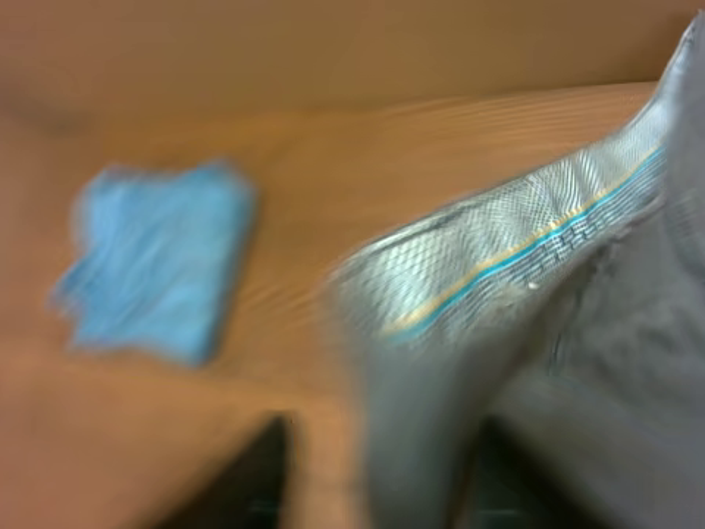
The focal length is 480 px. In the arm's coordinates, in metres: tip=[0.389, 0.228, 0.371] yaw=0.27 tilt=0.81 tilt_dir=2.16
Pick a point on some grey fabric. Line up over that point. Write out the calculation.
Grey fabric: at (676, 388)
Where the gripper would land: (512, 431)
Error right in the image ≈ 0.137 m
Error up in the image ≈ 0.035 m
Image right, in the arm's axes = (cos(yaw), sin(yaw)) = (cos(0.27), sin(0.27)) = (0.964, 0.267)
Image up, in the arm's axes = (-sin(yaw), cos(yaw)) = (-0.267, 0.964)
Move = error right × image right + error up × image up = 0.137 × (0.964, 0.267) + 0.035 × (-0.267, 0.964) = (0.123, 0.070) m
New position = tip + move = (0.389, 0.228) + (0.123, 0.070) = (0.512, 0.298) m
Distance to move = √(0.123² + 0.070²) = 0.142 m
Lined up before the move (within 0.02 m)? 0.142 ≥ 0.02, so no
